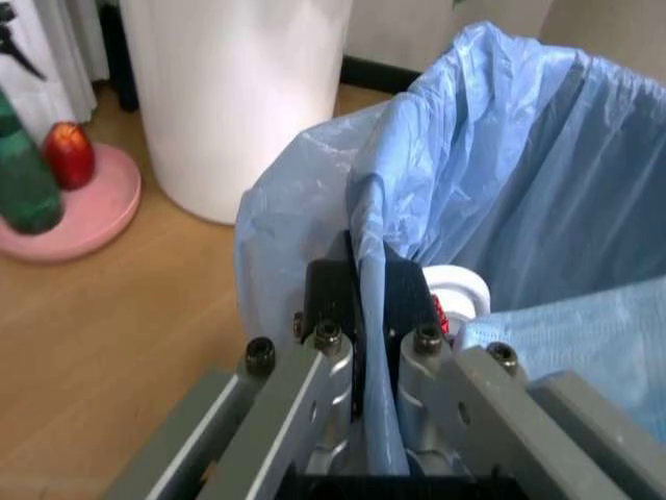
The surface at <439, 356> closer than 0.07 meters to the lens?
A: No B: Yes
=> A
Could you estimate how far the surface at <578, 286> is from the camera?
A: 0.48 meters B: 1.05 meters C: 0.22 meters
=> C
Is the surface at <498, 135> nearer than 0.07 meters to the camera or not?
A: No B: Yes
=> A
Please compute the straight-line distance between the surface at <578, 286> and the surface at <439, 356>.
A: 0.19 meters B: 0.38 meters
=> A
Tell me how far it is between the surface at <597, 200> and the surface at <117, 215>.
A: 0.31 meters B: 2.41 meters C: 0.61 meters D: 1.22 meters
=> C
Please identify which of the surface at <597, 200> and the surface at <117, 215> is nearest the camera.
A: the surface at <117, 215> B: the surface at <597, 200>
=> B
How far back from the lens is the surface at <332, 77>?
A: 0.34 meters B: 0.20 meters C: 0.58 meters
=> C
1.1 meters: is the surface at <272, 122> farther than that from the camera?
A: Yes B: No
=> B
